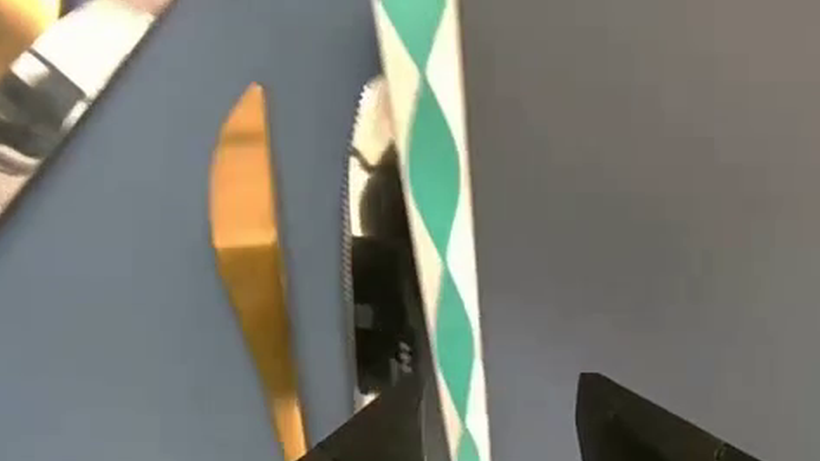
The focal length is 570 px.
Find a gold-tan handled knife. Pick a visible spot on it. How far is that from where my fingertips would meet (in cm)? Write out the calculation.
Where the fingertips would meet: pixel (515, 400), depth ~ 10.9 cm
Gold-tan handled knife: pixel (257, 274), depth ~ 12.7 cm
Forward = object depth - fingertip depth = 12.7 - 10.9 = 1.8 cm
Right of the fingertips ~ -5.6 cm
Down from the fingertips ~ -2.5 cm
Distance = sqrt(forward**2 + right**2 + down**2) = sqrt(1.8**2 + (-5.6)**2 + (-2.5)**2) = 6.4 cm
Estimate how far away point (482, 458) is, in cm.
13.6
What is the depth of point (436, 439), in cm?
13.4
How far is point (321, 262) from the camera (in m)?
0.129
